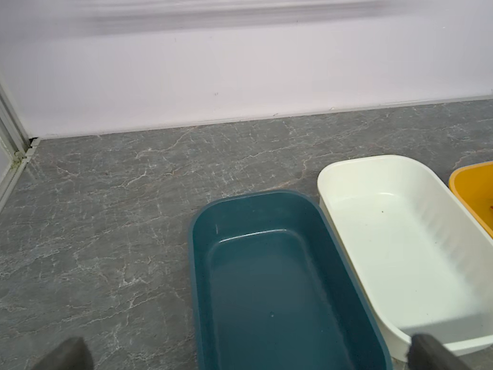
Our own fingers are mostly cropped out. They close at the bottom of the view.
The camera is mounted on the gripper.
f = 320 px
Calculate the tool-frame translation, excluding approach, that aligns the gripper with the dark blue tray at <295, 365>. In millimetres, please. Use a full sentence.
Aligning the claw with the dark blue tray at <295, 365> in the tool frame takes 57 millimetres right and 222 millimetres down.
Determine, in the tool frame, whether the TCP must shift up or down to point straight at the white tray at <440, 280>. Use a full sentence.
For pointing at the white tray at <440, 280>, the required vertical shift in the gripper's frame is down.
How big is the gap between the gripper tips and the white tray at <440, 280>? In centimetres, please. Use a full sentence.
The white tray at <440, 280> lies roughly 39.3 centimetres from the fingertips.
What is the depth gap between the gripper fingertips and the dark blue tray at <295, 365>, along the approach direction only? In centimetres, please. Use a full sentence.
The forward offset of the dark blue tray at <295, 365> from the gripper's fingertips along the approach axis is 14.9 centimetres.
